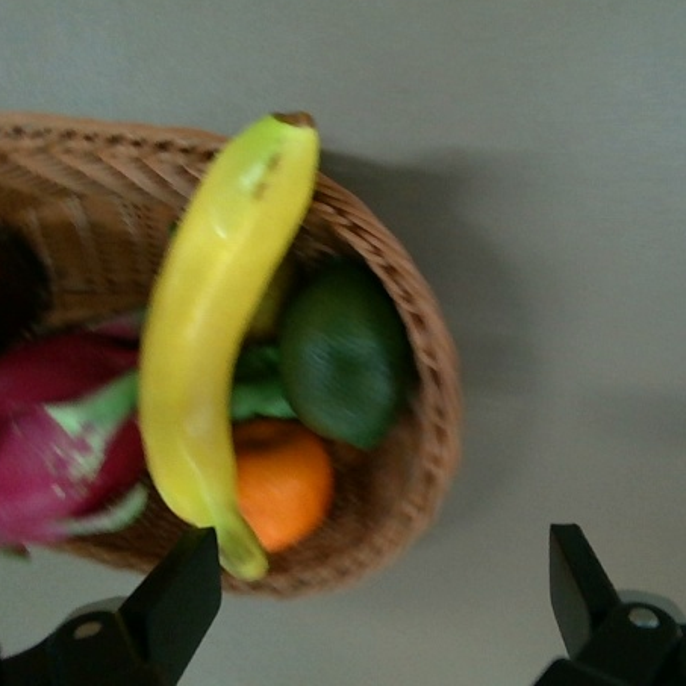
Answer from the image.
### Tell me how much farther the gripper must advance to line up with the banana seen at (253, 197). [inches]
2.5 in or so.

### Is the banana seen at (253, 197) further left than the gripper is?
Yes

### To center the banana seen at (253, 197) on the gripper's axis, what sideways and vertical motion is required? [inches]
Move 2.0 in left and 3.9 in up.

